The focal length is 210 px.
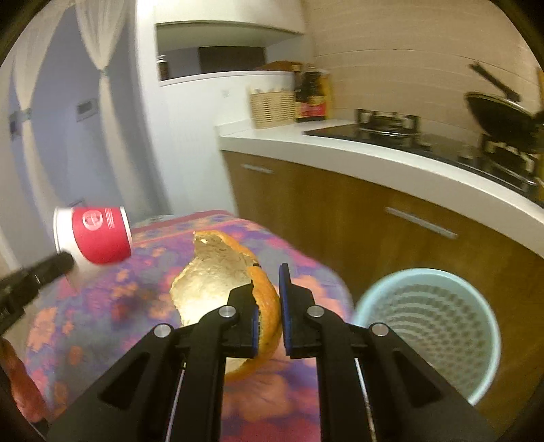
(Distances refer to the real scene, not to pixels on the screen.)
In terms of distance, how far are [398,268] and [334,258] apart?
189mm

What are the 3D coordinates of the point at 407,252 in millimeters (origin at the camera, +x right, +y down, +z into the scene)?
(272, 63, 350)

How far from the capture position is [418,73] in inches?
19.94

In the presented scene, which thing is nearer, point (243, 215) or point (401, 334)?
point (401, 334)

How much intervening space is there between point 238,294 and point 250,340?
2.8 centimetres

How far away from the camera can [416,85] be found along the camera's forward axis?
54.4 cm

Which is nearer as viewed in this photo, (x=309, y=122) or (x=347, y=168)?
(x=347, y=168)

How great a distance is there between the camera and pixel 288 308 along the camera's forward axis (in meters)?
0.08

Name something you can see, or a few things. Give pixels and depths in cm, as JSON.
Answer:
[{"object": "wooden cabinets", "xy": [340, 211], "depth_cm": 45.4}]

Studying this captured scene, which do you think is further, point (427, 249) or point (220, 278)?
point (427, 249)

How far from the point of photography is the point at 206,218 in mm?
413

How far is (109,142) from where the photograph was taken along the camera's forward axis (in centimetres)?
69.4

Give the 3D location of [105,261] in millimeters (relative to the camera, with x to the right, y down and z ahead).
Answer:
(-148, 37, 141)

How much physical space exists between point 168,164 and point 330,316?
28.05 inches

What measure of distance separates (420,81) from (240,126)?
2.505 ft

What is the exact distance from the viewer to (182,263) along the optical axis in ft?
1.00

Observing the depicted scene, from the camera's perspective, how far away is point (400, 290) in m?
0.30

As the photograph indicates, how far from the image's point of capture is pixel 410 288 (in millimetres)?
303
